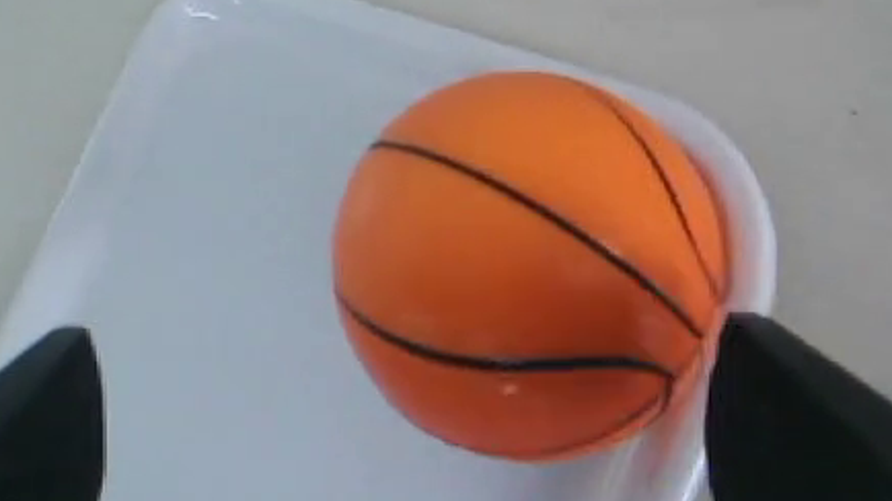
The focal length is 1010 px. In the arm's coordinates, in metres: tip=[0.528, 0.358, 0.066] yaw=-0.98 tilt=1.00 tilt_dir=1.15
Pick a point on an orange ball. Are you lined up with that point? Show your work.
Orange ball: at (531, 263)
Where the gripper would land, going straight down: (490, 413)
Error right in the picture ≈ 0.010 m
Error up in the picture ≈ 0.017 m
Picture right, in the arm's axes = (cos(yaw), sin(yaw)) = (cos(-0.98), sin(-0.98)) = (0.557, -0.830)
Picture up, in the arm's axes = (-sin(yaw), cos(yaw)) = (0.830, 0.557)
Move = error right × picture right + error up × picture up = 0.010 × (0.557, -0.830) + 0.017 × (0.830, 0.557) = (0.020, 0.001) m
New position = tip + move = (0.528, 0.358) + (0.020, 0.001) = (0.548, 0.359) m
Length of the move = √(0.020² + 0.001²) = 0.02002 m
Lined up (within 0.02 m)? 0.02002 ≥ 0.02, so no
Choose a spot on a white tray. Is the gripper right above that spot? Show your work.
White tray: at (227, 352)
Where the gripper would land, going straight down: (490, 413)
Error right in the picture ≈ -0.104 m
Error up in the picture ≈ 0.029 m
Picture right, in the arm's axes = (cos(yaw), sin(yaw)) = (cos(-0.98), sin(-0.98)) = (0.557, -0.830)
Picture up, in the arm's axes = (-sin(yaw), cos(yaw)) = (0.830, 0.557)
Move = error right × picture right + error up × picture up = -0.104 × (0.557, -0.830) + 0.029 × (0.830, 0.557) = (-0.034, 0.102) m
New position = tip + move = (0.528, 0.358) + (-0.034, 0.102) = (0.494, 0.460) m
Length of the move = √((-0.034)² + 0.102²) = 0.108 m
Lined up (within 0.02 m)? 0.108 ≥ 0.02, so no
